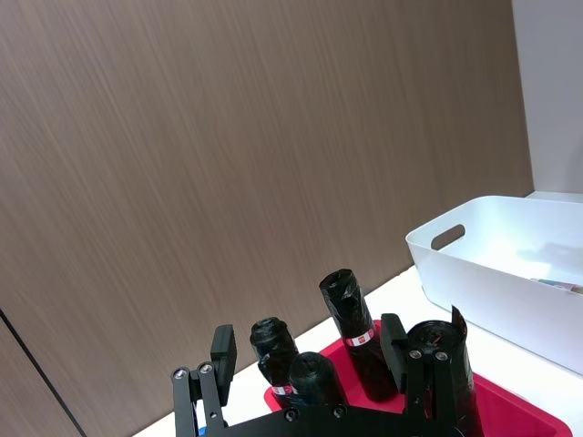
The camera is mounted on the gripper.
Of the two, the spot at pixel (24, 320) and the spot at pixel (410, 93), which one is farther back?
spot at pixel (410, 93)
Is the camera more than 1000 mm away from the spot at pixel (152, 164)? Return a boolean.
False
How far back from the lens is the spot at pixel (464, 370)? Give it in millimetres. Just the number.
260
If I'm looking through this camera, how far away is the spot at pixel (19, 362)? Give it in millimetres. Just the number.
439
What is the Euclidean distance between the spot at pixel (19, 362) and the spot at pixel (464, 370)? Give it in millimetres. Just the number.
500
